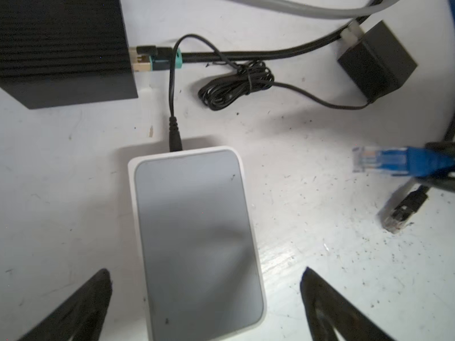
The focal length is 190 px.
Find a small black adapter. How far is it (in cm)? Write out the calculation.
Pixel: (378, 63)
Edges: (348, 26), (397, 88)
Span in the image = √((397 - 348)² + (88 - 26)²) = 79 px
Physical span ≈ 6.6 cm
Depth = focal length × physical span / span in the image = 190 × 6.6 / 79 = 15.9 cm
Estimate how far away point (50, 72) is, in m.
0.10
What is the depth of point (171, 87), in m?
0.14
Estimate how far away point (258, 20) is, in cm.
16.9
